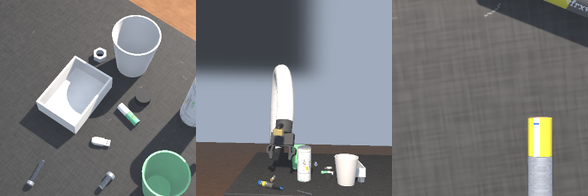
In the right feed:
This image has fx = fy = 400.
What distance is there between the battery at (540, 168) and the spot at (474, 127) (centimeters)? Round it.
3 centimeters.
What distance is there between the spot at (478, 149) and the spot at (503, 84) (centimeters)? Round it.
3 centimeters.
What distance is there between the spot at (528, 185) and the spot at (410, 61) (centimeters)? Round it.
8 centimeters.
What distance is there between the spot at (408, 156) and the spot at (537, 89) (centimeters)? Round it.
7 centimeters.
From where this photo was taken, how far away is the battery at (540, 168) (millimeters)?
169 millimeters.
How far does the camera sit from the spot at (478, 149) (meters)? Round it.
0.18 meters.
